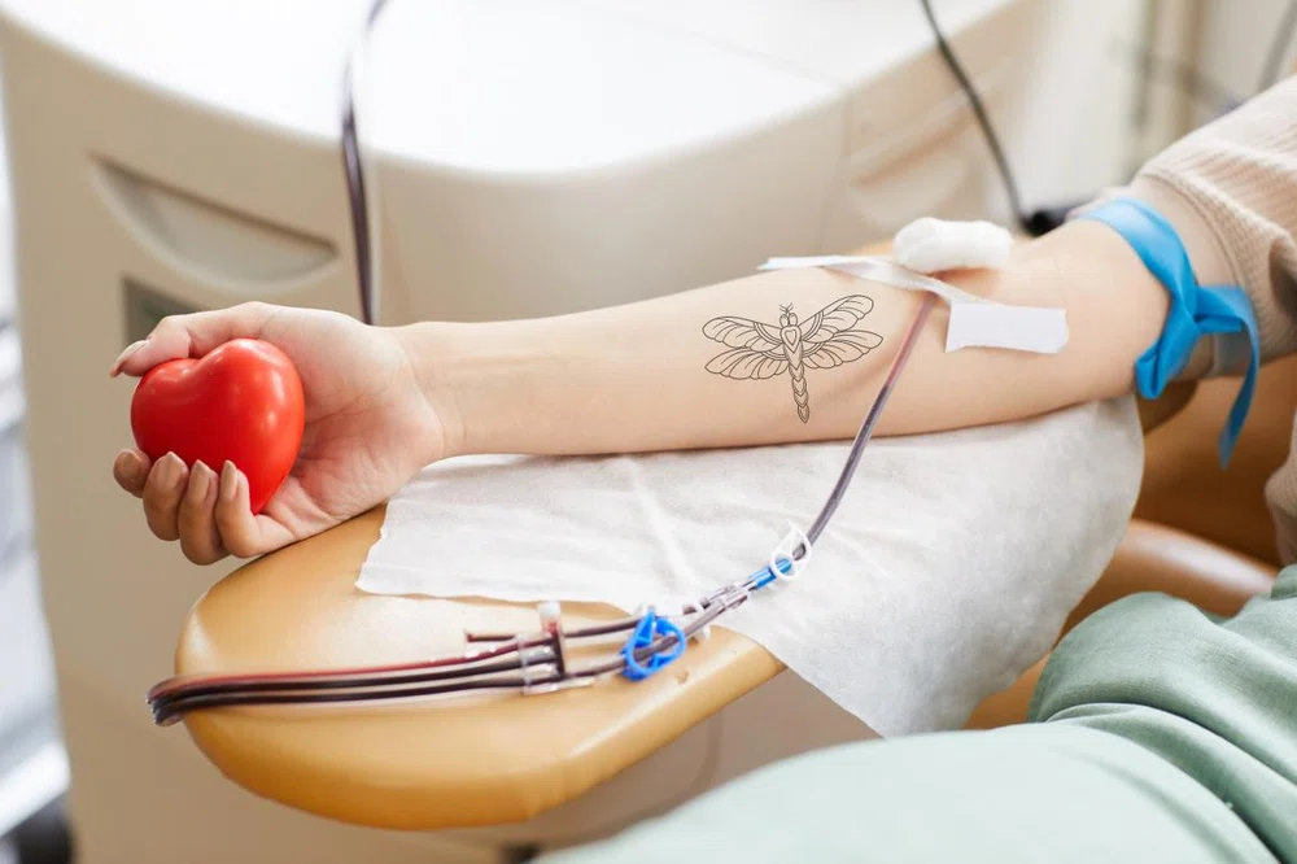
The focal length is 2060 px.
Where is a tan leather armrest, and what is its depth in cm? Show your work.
Location: (426, 733)
Opposite edges: (177, 666), (773, 676)
Size in pixels = sqrt((773 - 177)^2 + (676 - 666)^2) = 596 px
Actual size ≈ 19.5 cm
Distance = focal length * actual size / size in pixels = 2060 * 19.5 / 596 = 67.4 cm
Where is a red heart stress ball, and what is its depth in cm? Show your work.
Location: (226, 413)
Opposite edges: (132, 398), (304, 426)
Size in pixels = sqrt((304 - 132)^2 + (426 - 398)^2) = 174 px
Actual size ≈ 6.1 cm
Distance = focal length * actual size / size in pixels = 2060 * 6.1 / 174 = 72.2 cm
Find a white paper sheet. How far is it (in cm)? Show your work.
Location: (870, 581)
Opposite edges: (378, 542), (1110, 549)
Size in pixels = sqrt((1110 - 378)^2 + (549 - 542)^2) = 732 px
Actual size ≈ 27.5 cm
Distance = focal length * actual size / size in pixels = 2060 * 27.5 / 732 = 77.4 cm
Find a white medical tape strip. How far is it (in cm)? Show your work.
Location: (961, 302)
Opposite edges: (772, 258), (1065, 344)
Size in pixels = sqrt((1065 - 772)^2 + (344 - 258)^2) = 305 px
Actual size ≈ 12.4 cm
Distance = focal length * actual size / size in pixels = 2060 * 12.4 / 305 = 83.8 cm
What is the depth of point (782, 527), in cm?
76.1
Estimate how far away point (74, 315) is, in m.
1.041
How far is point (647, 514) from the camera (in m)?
0.769
